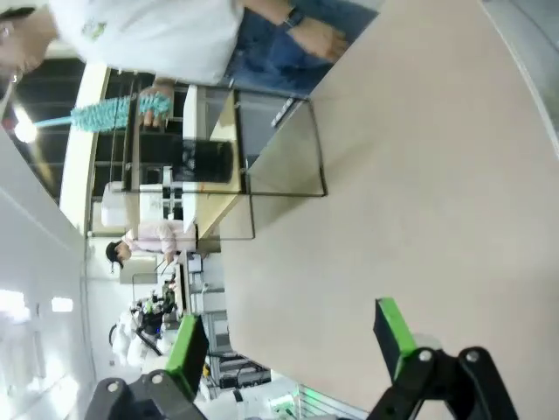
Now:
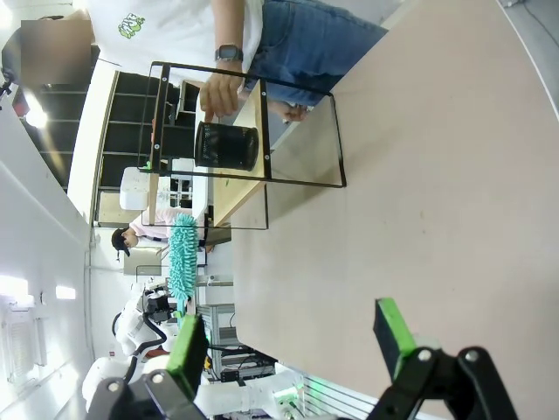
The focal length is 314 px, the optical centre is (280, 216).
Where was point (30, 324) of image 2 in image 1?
[27, 337]
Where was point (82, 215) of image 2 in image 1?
[76, 227]
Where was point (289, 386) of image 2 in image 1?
[285, 393]
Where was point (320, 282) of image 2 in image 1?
[306, 292]
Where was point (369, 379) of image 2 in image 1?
[357, 390]
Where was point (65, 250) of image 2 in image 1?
[60, 262]
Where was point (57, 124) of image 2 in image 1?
[46, 136]
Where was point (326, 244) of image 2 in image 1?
[310, 254]
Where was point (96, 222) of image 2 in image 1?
[90, 232]
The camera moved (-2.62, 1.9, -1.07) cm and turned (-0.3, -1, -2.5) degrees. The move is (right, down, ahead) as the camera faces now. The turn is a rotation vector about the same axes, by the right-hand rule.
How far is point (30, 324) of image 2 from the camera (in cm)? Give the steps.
In image 1: (27, 337)
Lens distortion: too large to triangulate
Depth by eye ≈ 244.7 cm
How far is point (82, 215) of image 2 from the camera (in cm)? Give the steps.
In image 1: (76, 227)
Lens distortion: too large to triangulate
Depth by eye ≈ 475.5 cm
